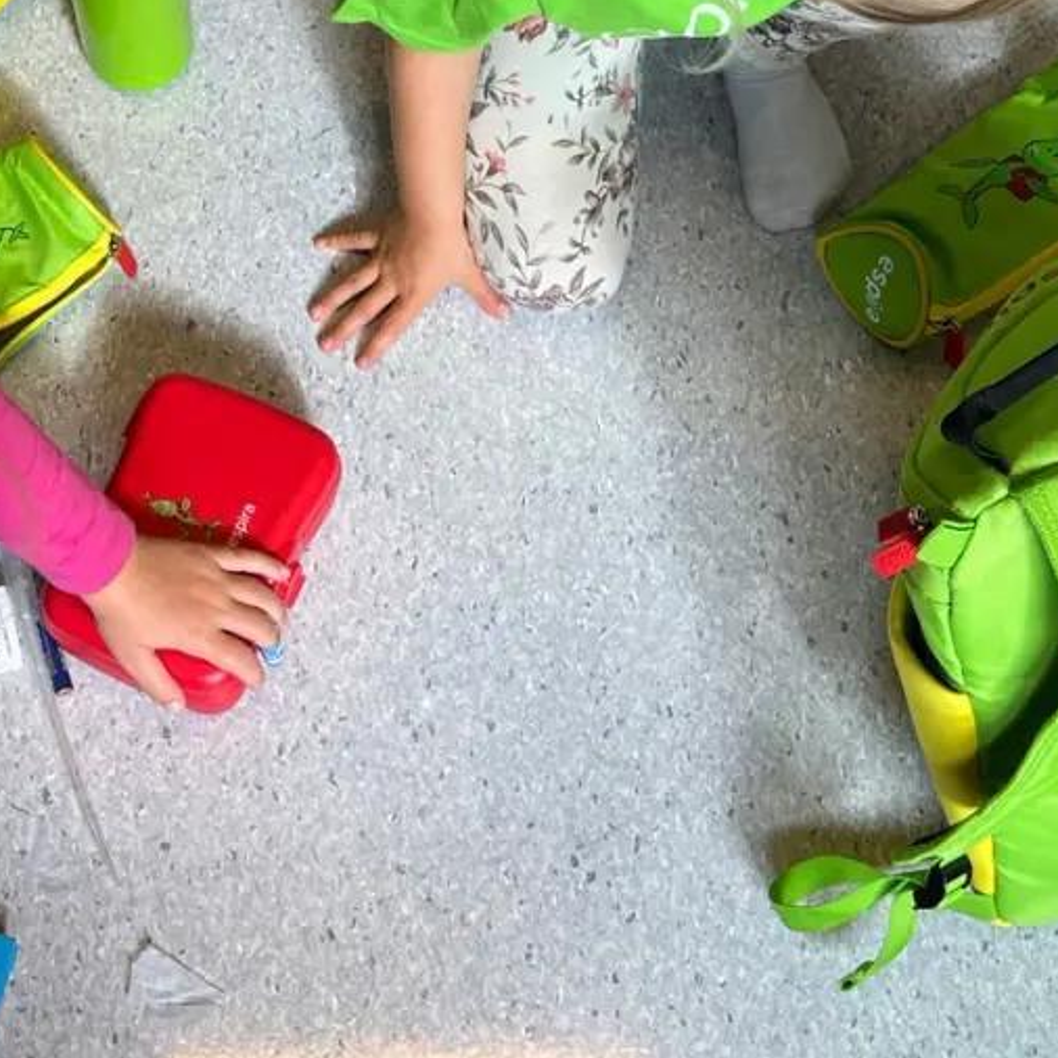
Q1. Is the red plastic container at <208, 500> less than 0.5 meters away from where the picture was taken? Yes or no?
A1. no

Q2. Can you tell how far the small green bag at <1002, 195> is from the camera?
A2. about 1.20 meters

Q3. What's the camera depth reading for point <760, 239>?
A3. about 1.27 meters

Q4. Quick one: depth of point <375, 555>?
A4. about 1.21 meters

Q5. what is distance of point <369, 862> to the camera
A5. about 1.17 meters

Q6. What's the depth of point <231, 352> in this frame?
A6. about 1.25 meters

